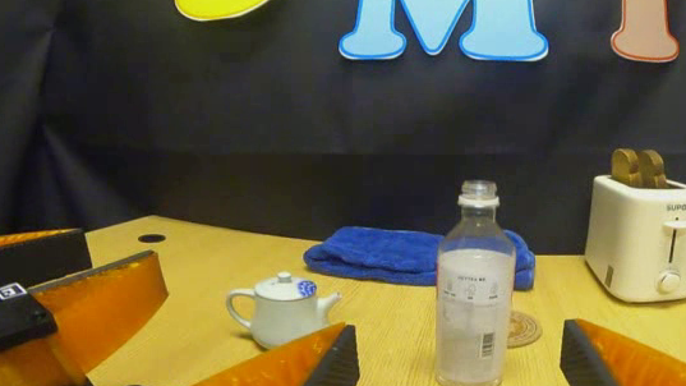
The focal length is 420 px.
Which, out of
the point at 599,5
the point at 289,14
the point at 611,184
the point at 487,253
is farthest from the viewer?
the point at 289,14

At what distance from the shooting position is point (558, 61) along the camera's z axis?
1.840 ft

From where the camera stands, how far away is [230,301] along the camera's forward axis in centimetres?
38.3

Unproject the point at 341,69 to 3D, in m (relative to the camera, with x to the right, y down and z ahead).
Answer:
(-0.009, -0.234, 0.662)

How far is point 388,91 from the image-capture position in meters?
0.646

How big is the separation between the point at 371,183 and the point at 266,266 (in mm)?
235

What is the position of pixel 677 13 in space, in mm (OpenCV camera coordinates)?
(582, -370, 472)

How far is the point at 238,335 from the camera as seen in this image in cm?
39.8

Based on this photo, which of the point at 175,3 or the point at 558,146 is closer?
the point at 558,146

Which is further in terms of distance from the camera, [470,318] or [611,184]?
[611,184]

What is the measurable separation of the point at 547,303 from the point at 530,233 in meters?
0.216

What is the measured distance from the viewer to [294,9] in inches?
26.39

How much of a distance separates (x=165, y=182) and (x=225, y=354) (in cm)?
54.1

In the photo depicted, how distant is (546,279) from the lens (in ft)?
1.686

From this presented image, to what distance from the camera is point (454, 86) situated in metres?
0.615

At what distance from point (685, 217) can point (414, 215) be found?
0.427 metres

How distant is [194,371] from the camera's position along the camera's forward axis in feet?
1.062

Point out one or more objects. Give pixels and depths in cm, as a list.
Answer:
- toaster [648, 238]: 35.6 cm
- towel [391, 254]: 56.8 cm
- bottle [475, 290]: 25.8 cm
- teapot [282, 309]: 35.3 cm
